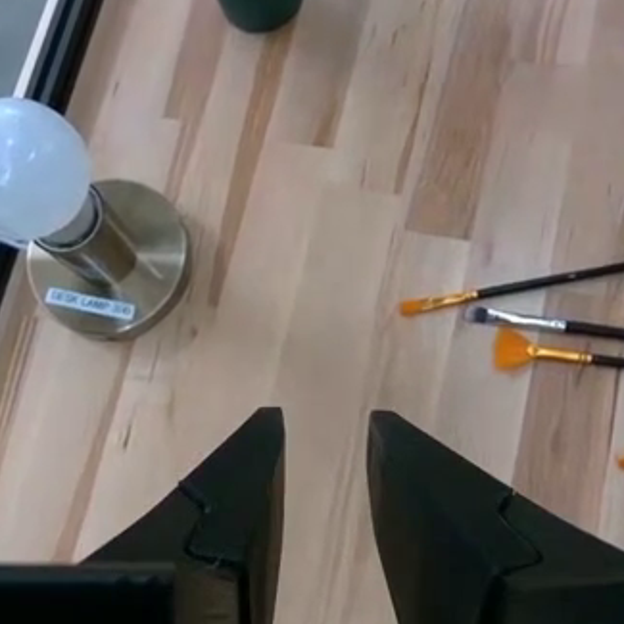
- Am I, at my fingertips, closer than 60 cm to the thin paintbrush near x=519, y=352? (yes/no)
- yes
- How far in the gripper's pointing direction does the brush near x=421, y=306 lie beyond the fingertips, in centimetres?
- around 23.6 cm
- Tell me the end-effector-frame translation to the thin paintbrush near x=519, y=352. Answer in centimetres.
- 12.3 cm right, 6.3 cm down and 21.4 cm forward
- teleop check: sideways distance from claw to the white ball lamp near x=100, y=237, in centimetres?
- 9.5 cm left
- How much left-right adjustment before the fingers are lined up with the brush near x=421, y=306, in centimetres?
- 7.4 cm right
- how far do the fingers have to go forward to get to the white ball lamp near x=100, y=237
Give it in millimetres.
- around 215 mm
